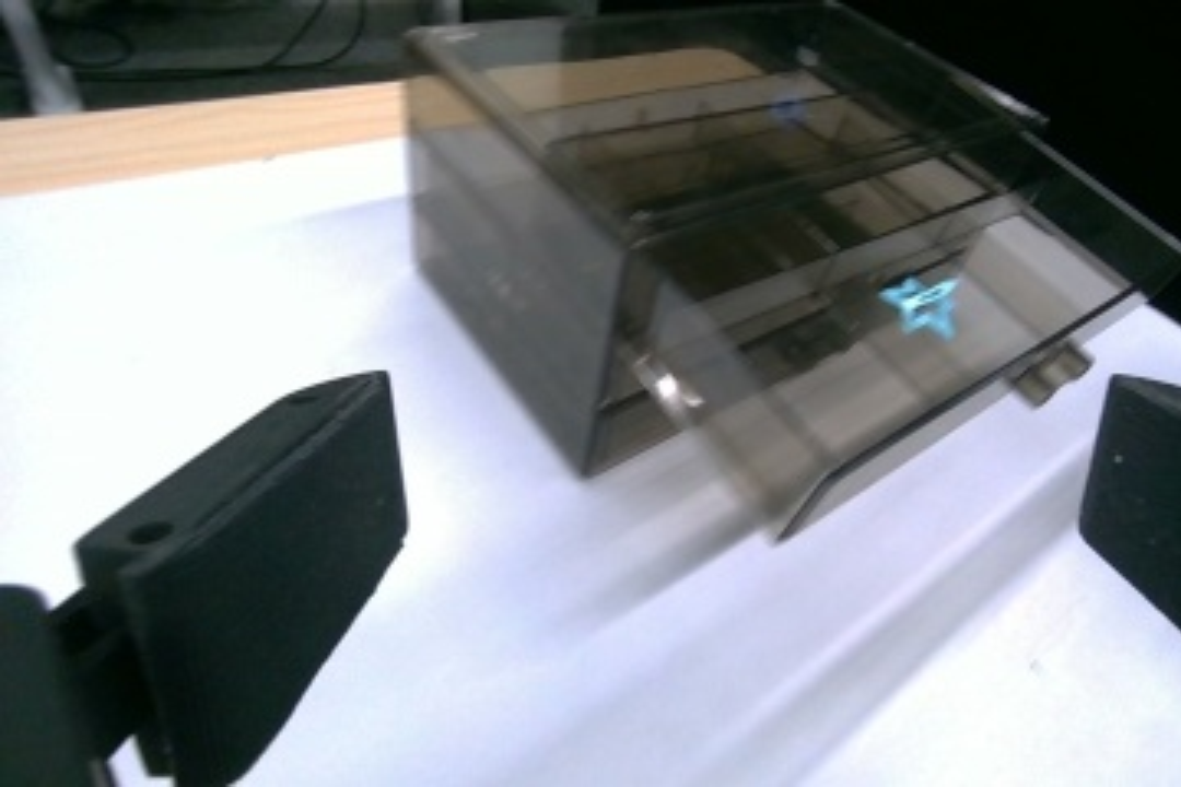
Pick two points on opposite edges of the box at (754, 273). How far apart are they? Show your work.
Actual span ~ 29.7 cm
Opposite edges: (442, 295), (1175, 245)
Apparent span = sqrt((1175 - 442)**2 + (295 - 245)**2) = 735 px
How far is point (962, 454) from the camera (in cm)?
31.0
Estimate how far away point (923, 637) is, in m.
0.244
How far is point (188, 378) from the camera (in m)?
0.249
